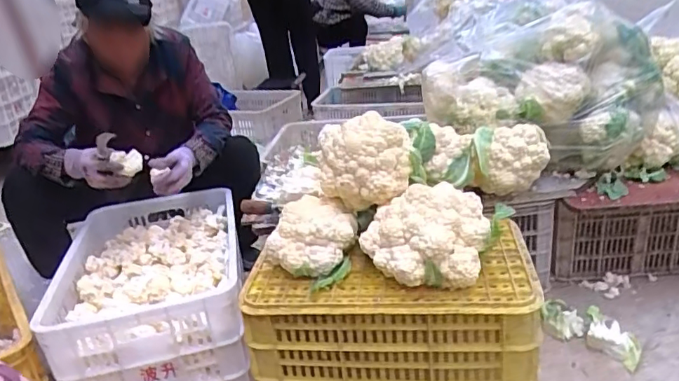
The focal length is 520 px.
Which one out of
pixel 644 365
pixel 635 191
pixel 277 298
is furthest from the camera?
pixel 635 191

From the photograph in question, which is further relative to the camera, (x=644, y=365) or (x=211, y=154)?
(x=211, y=154)

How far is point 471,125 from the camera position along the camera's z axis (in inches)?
48.24

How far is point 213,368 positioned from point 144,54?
2.731 ft

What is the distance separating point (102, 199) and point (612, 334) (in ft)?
4.14

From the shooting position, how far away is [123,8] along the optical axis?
3.861 ft

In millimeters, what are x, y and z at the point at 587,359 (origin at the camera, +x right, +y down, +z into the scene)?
(535, 366, 1125)

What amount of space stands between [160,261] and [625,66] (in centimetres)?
115.4

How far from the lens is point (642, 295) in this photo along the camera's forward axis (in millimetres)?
1325

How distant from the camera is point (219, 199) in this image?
1.38 metres

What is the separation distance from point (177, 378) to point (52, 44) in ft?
6.30

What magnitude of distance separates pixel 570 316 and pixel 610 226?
278 millimetres

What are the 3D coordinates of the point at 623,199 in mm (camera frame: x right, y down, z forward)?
(657, 22, 1204)

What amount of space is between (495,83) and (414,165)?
46.0 cm

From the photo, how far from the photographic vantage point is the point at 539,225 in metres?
1.25

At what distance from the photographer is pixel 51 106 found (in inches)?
50.19

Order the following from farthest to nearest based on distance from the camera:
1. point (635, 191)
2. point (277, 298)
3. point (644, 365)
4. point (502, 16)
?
1. point (502, 16)
2. point (635, 191)
3. point (644, 365)
4. point (277, 298)

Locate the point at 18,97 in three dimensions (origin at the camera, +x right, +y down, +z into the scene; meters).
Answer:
(-1.549, -0.452, 2.514)

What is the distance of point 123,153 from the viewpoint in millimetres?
1118

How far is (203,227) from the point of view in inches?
51.31

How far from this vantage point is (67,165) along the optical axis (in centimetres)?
114.8

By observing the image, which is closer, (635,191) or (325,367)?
(325,367)
